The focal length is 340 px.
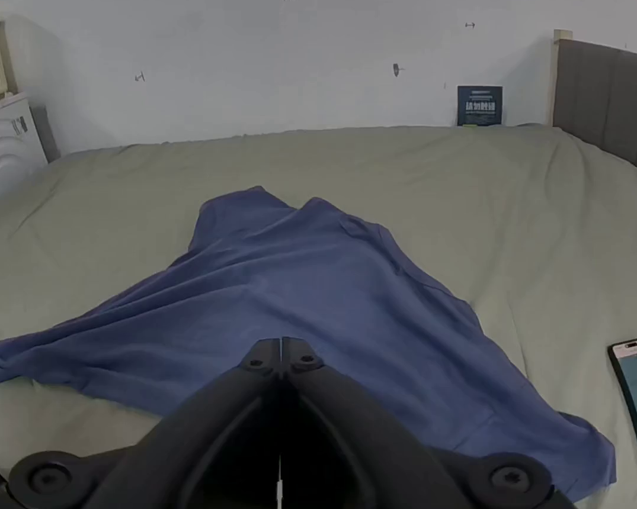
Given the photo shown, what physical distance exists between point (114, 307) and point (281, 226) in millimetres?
274

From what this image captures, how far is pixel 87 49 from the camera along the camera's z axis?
3.247ft

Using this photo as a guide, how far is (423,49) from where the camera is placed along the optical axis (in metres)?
0.955

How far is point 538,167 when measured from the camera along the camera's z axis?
0.677 metres

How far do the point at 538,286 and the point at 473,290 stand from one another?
10.1 centimetres

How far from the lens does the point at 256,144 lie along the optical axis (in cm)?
99.2

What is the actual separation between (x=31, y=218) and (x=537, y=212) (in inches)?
46.90

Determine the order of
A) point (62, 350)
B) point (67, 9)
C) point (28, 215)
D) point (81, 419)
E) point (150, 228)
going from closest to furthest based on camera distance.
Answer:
point (81, 419) < point (62, 350) < point (150, 228) < point (28, 215) < point (67, 9)

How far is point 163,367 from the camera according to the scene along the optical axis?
0.335m

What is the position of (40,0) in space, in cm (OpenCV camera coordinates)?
(-123.1, -109.3, 82.9)

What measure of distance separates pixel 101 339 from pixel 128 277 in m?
0.156

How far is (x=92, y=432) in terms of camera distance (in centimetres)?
28.6

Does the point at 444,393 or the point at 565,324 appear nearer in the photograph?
the point at 444,393

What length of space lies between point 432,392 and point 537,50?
121.6cm

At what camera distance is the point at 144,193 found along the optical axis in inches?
29.58

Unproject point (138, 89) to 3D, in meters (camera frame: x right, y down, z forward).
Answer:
(-0.716, -0.649, 1.097)

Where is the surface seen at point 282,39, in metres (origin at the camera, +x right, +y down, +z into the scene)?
(-0.109, -0.721, 0.971)

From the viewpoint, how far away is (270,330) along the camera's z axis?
37.2 cm

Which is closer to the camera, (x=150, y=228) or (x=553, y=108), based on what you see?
(x=150, y=228)

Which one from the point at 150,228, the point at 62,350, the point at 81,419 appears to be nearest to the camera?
the point at 81,419

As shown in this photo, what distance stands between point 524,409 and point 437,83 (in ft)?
3.510

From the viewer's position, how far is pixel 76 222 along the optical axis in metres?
0.655
